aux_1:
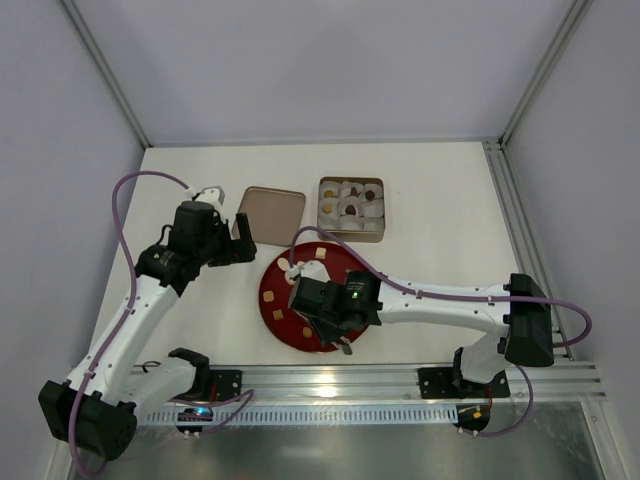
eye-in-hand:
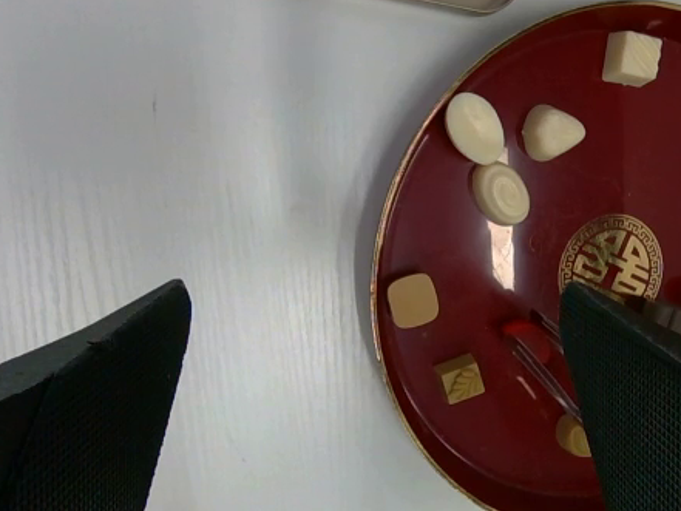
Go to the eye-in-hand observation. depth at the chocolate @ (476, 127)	30.3 cm
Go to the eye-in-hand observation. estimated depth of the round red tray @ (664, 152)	33.9 cm
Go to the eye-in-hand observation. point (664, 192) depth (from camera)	34.3 cm
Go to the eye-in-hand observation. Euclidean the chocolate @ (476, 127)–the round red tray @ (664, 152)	12.7 cm
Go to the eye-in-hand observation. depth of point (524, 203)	32.0 cm
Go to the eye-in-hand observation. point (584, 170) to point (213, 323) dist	21.9 cm
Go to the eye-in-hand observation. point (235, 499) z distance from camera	33.3 cm
